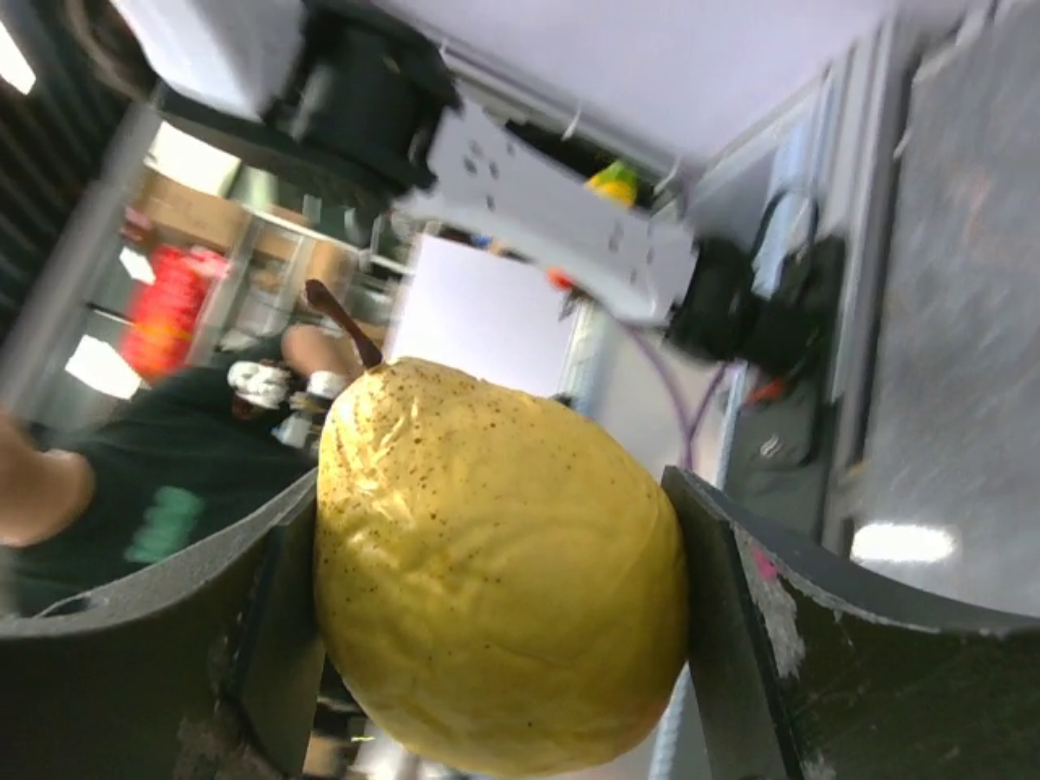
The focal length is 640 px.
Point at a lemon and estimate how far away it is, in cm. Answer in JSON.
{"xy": [496, 567], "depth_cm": 9.6}
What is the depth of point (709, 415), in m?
0.616
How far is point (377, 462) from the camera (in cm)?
10.8
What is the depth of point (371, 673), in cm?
9.9
